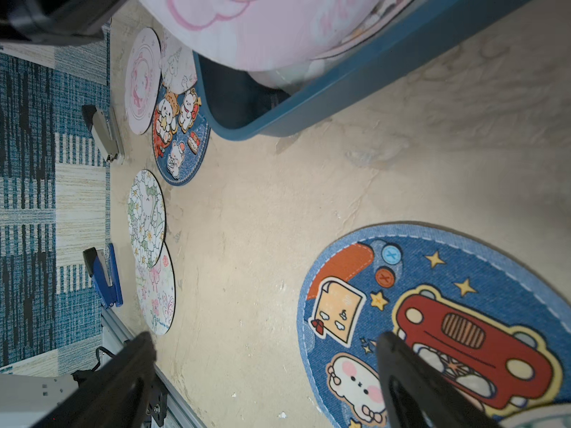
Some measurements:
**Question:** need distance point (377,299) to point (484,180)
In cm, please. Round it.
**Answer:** 10

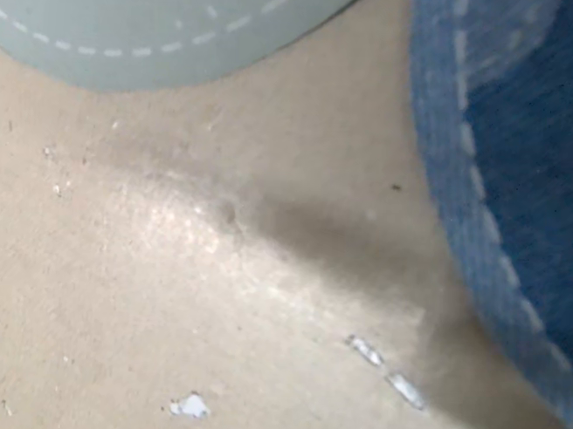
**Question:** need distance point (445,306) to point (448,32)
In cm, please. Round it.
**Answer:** 5

